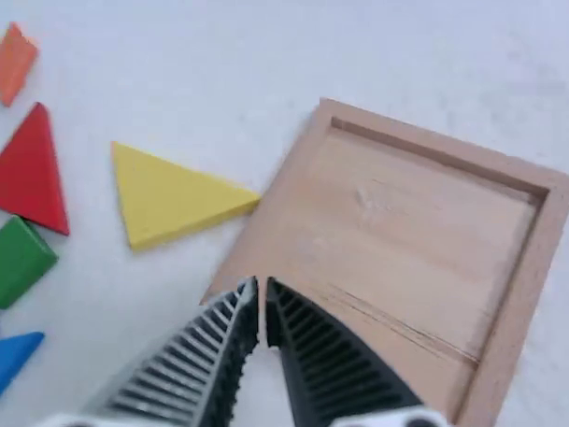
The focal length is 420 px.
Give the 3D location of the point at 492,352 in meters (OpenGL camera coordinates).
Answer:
(0.075, -0.050, -0.157)

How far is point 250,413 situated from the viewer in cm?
16.3

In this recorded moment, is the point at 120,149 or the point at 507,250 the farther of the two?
the point at 120,149

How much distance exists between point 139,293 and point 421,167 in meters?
0.135

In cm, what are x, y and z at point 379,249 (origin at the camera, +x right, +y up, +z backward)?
(3.9, -1.5, -17.6)

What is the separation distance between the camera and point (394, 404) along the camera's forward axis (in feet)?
0.284

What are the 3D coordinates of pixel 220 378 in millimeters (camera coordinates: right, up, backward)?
(-14, -37, -95)

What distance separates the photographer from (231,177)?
19.8 centimetres

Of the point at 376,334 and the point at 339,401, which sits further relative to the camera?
the point at 376,334

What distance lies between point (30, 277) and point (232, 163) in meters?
0.106

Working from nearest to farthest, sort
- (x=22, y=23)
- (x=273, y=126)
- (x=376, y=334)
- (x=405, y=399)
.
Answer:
(x=405, y=399)
(x=376, y=334)
(x=273, y=126)
(x=22, y=23)

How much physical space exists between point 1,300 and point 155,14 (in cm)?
17.4

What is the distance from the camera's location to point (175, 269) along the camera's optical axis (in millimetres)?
188

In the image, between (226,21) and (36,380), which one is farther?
(226,21)

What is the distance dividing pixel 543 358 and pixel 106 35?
27.1cm

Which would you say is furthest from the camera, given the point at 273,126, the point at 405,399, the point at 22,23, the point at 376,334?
the point at 22,23

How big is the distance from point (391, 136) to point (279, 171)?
0.170ft

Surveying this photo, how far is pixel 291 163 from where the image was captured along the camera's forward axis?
19.4 cm

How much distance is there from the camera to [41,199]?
208 mm

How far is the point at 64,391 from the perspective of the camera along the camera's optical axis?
7.01 inches

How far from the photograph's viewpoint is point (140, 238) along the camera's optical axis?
7.37 inches

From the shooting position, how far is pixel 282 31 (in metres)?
0.223

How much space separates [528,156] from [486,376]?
0.292 ft
